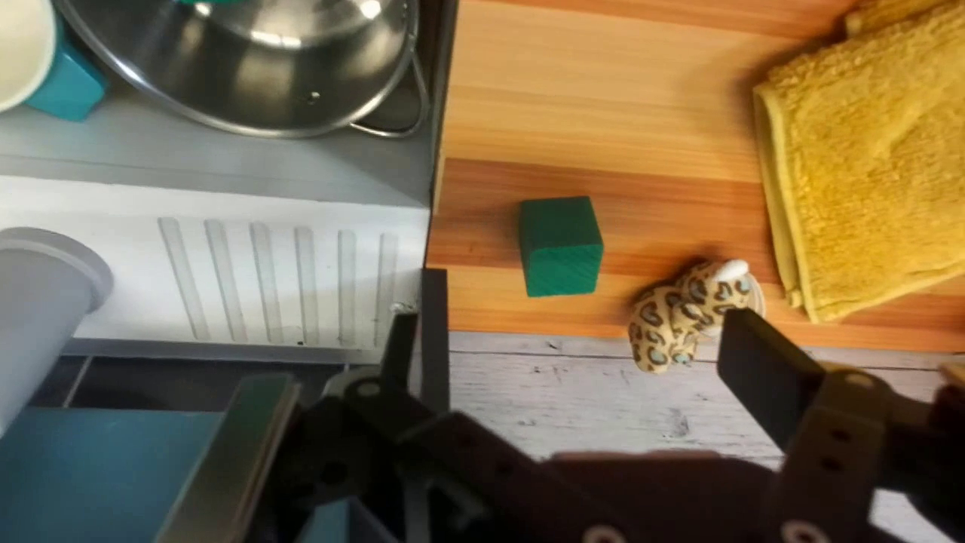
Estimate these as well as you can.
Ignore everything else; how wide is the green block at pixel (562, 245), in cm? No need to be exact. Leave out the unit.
3
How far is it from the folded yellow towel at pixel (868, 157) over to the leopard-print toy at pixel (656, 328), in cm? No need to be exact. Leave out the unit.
11
